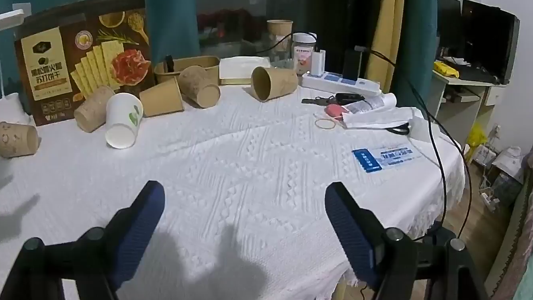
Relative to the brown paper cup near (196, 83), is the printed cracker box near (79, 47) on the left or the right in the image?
Left.

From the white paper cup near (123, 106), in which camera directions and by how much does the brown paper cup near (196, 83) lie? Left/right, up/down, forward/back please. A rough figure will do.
Right 11 cm, up 5 cm, forward 10 cm.

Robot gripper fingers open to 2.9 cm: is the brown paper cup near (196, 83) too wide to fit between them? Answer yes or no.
Yes.

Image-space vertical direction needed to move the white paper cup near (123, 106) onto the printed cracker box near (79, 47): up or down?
Up.

